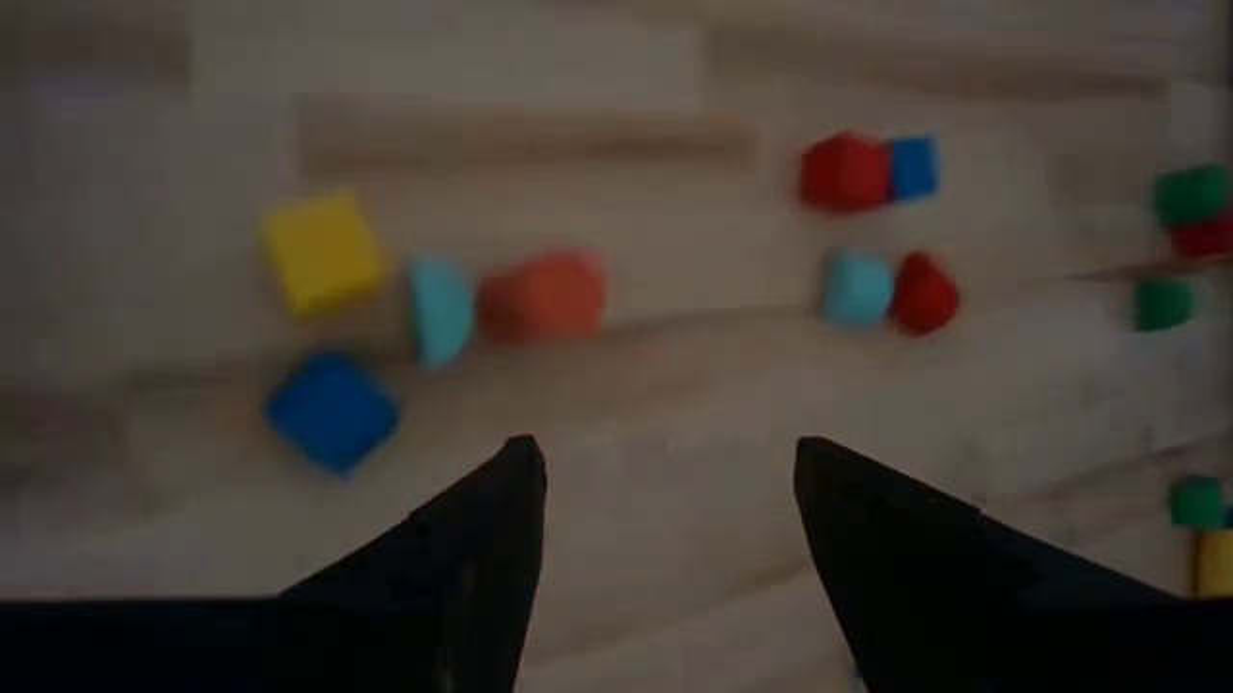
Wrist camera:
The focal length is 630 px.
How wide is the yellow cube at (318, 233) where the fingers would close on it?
~3 centimetres
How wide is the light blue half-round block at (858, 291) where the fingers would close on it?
~4 centimetres
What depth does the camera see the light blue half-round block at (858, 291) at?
~32 centimetres
